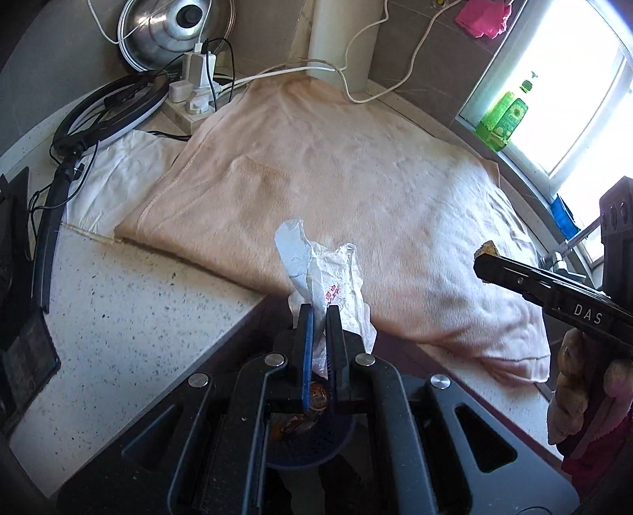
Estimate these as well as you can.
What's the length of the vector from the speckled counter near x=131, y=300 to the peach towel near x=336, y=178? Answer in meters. 0.274
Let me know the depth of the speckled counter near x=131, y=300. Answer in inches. 6.6
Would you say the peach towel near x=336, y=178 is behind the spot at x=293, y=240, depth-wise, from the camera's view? Yes
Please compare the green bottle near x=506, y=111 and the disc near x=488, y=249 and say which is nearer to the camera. disc
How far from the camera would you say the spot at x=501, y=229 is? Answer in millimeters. 367
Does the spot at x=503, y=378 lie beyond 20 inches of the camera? No
